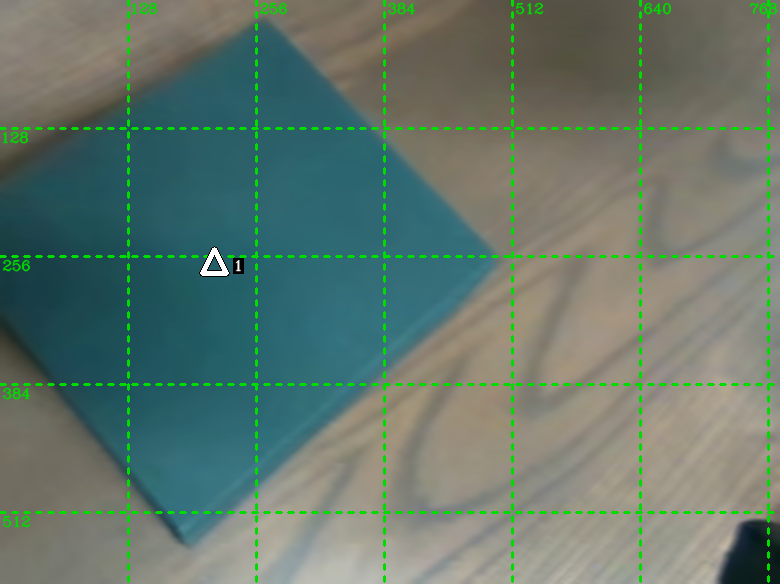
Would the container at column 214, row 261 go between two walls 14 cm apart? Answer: no
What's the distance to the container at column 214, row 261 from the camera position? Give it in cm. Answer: Around 38.4 cm.
